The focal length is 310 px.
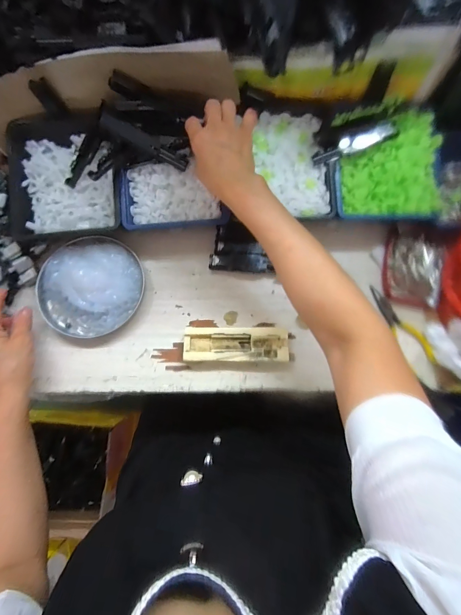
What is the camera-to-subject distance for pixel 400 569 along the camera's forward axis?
0.158 m

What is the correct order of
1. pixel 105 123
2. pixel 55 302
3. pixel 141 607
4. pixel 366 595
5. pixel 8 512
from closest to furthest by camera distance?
1. pixel 366 595
2. pixel 141 607
3. pixel 8 512
4. pixel 105 123
5. pixel 55 302

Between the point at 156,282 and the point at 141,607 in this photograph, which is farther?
the point at 156,282

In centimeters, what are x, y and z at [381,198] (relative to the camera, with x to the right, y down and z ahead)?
(21.2, -15.3, 43.9)

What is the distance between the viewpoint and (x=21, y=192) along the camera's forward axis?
0.431 metres

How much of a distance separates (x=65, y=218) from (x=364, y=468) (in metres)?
0.458

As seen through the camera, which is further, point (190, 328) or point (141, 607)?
point (190, 328)

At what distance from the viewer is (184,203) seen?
1.439ft

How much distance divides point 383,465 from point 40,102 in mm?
564

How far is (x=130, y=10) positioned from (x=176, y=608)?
0.557m

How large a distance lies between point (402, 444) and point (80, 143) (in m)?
0.509

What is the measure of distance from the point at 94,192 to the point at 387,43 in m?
0.407

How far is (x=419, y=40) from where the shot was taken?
357 mm

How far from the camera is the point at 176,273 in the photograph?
459 millimetres

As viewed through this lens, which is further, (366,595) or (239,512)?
(239,512)

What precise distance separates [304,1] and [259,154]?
0.157m

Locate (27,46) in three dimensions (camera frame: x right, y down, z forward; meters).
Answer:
(-0.232, -0.297, 0.357)

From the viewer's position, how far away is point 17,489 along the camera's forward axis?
34.0 cm

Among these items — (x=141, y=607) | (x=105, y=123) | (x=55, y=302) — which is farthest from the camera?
(x=55, y=302)

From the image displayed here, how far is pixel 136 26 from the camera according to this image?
355 millimetres

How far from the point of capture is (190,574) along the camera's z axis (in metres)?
0.198

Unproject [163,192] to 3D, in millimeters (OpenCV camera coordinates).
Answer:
(-93, -161, 437)

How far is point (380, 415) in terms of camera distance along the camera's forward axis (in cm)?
21.9
